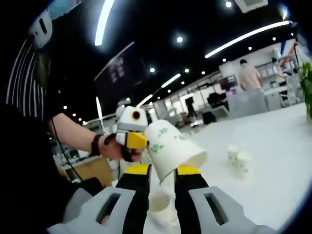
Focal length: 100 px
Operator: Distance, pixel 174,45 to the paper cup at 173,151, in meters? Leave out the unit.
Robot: 3.35
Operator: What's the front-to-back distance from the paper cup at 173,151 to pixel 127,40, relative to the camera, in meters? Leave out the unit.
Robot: 1.78
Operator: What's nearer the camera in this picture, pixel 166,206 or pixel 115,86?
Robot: pixel 166,206
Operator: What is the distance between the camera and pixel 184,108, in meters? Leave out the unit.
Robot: 5.56
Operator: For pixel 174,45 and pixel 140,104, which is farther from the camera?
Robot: pixel 140,104
